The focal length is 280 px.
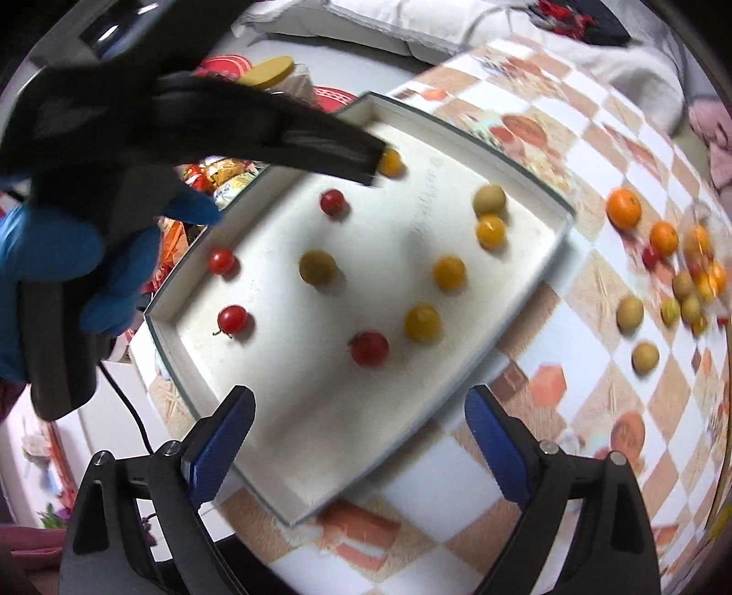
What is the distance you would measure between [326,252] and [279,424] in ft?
0.433

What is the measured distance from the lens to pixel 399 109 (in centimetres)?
20.1

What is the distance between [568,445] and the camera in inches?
5.70

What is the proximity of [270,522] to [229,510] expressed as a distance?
0.126ft

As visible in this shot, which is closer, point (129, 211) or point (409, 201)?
point (129, 211)

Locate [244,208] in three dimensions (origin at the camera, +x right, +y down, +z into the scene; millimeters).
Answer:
(-98, -89, 215)

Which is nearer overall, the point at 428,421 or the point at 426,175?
the point at 428,421

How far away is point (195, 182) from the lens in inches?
15.51

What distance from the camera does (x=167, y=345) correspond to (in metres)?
0.198

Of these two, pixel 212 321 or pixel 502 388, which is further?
pixel 212 321

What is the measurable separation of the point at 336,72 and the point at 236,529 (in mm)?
1725

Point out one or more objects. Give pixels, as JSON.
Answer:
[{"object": "shallow white tray", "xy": [554, 238]}, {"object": "orange", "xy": [622, 208]}]

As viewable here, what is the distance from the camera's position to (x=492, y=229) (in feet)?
0.554

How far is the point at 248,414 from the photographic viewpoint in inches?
4.15

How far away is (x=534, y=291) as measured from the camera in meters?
0.175

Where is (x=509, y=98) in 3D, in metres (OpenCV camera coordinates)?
(0.171, -0.243, 0.216)

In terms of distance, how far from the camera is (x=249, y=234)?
22.7 centimetres

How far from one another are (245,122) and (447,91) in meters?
0.298
